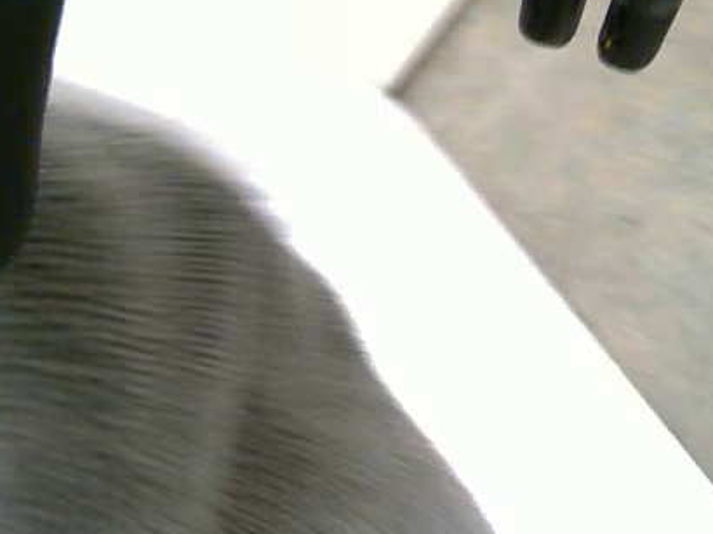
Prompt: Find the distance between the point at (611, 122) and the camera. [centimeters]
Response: 68.8 centimeters

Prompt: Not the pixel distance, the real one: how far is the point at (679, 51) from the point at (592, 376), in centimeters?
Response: 32.3 centimeters

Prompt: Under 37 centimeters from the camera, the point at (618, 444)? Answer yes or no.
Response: No

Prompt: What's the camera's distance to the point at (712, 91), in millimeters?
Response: 623 millimeters

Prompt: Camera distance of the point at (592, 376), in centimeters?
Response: 59.5 centimeters

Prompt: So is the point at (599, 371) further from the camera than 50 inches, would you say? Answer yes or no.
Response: No

